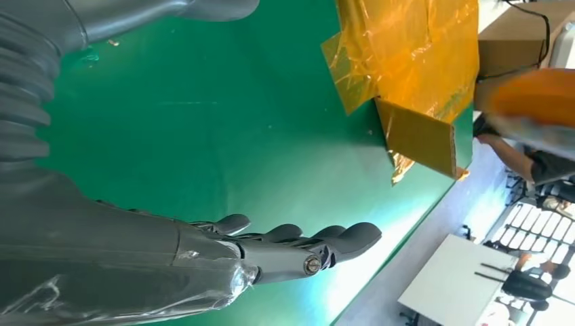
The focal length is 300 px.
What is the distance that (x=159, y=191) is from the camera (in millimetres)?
215

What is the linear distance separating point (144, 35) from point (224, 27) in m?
0.06

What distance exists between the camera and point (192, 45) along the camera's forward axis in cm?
20.9

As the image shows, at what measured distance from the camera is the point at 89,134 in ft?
0.59

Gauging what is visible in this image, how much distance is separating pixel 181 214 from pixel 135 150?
2.39 inches

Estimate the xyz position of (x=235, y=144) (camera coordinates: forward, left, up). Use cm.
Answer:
(24.9, 4.3, 1.4)

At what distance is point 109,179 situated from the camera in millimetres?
191

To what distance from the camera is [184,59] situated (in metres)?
0.21

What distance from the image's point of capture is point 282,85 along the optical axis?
0.27 m

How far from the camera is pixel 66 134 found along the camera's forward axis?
17.1 cm

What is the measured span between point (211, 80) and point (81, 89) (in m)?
0.08

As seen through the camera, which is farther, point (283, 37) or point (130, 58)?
point (283, 37)

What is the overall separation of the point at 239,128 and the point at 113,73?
0.321 feet

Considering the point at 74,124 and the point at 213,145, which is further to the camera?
the point at 213,145

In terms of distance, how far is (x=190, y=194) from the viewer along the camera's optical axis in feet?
0.76

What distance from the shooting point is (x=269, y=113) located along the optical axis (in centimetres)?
26.6

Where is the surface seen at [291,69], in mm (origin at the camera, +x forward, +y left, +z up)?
(272, -3, 82)

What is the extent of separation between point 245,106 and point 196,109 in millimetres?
43

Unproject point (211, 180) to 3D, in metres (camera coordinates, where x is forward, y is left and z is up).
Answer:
(0.242, 0.060, -0.015)

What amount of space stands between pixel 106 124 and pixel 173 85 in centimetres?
4.9
